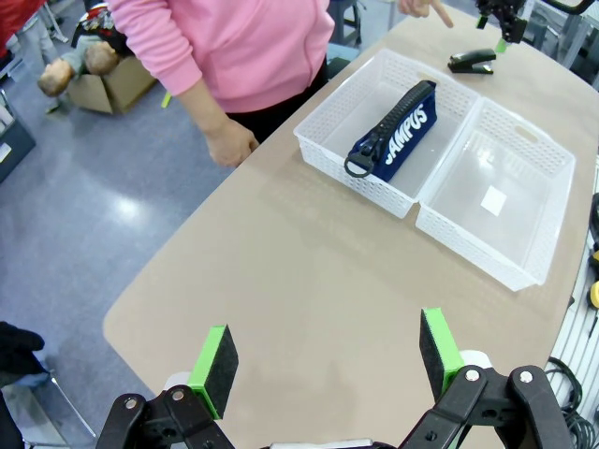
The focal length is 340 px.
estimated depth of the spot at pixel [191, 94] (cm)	55.4
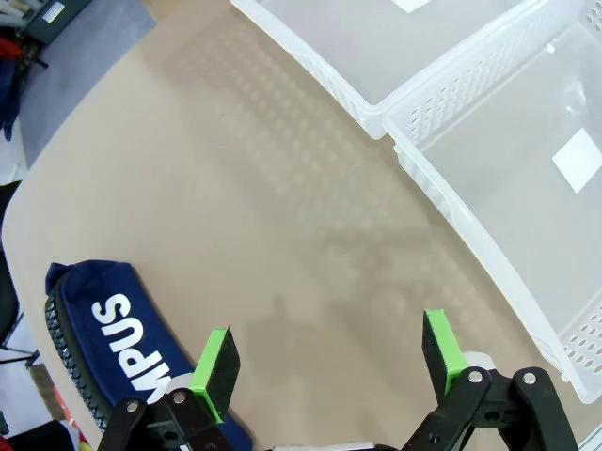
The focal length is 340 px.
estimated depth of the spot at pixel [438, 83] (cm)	17.6
